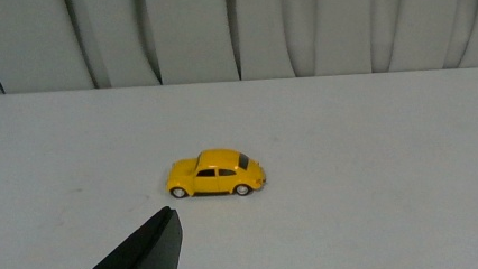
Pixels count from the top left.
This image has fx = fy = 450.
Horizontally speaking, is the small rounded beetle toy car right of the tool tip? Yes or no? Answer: no
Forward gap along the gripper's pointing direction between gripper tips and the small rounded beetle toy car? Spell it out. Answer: two hundred ninety-five millimetres
